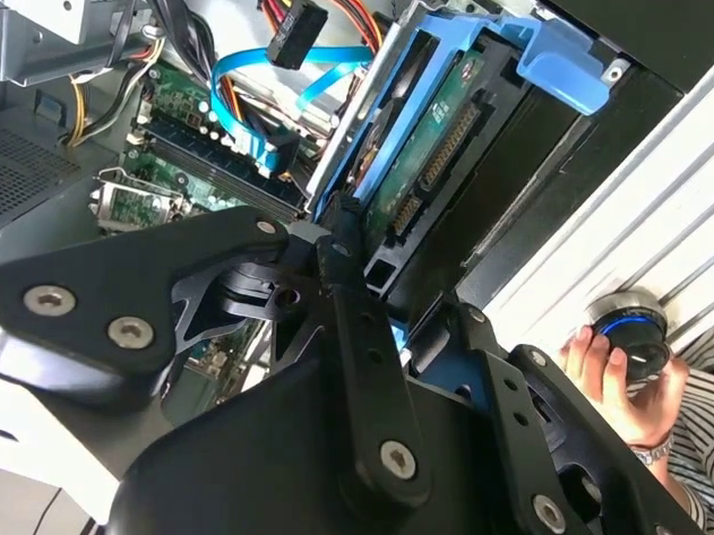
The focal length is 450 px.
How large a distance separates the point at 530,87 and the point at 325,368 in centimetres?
8.3

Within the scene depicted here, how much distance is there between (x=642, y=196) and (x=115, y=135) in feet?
1.432

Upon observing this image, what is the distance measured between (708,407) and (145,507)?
31.46 inches

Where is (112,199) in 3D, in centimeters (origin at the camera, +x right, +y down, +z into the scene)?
(-20.9, -5.8, 38.0)

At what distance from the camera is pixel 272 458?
0.204ft

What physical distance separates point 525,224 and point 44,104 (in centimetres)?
38.8

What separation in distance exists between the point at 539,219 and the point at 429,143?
0.091 m

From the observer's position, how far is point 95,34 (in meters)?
0.251

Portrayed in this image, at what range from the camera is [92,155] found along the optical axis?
1.191ft

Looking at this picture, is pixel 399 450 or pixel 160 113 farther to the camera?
pixel 160 113

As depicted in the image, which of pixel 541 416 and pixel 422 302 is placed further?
pixel 422 302

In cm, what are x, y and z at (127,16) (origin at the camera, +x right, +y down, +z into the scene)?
(-13.1, -14.4, 25.2)

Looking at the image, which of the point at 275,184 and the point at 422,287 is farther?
the point at 275,184

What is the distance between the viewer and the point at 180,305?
9.1 centimetres

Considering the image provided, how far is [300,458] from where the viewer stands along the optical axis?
64 millimetres

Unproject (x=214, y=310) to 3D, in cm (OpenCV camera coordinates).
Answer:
(-3.2, 1.0, 10.1)

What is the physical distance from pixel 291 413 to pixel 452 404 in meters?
0.034

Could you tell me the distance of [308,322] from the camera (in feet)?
0.325

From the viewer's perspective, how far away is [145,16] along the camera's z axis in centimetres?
28.2

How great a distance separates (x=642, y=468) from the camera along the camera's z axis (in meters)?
0.091

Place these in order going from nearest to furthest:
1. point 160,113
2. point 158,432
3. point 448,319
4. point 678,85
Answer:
1. point 158,432
2. point 448,319
3. point 678,85
4. point 160,113

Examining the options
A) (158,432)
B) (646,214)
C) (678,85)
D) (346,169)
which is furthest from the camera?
(646,214)

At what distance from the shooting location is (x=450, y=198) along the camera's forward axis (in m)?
0.123
